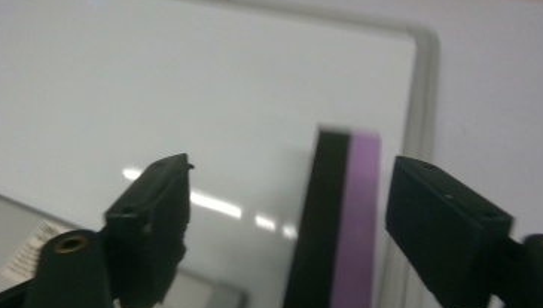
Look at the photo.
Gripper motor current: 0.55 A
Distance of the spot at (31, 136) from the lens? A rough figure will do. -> Approx. 21 centimeters
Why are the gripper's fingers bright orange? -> They aren't orange; the gripper's fingers are black.
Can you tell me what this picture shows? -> A blurry close-up shows two dark gripper fingers on either side of a black and purple block, which looks like an eraser, against a glossy white board with a grey frame.
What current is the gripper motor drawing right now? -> 0.55 A
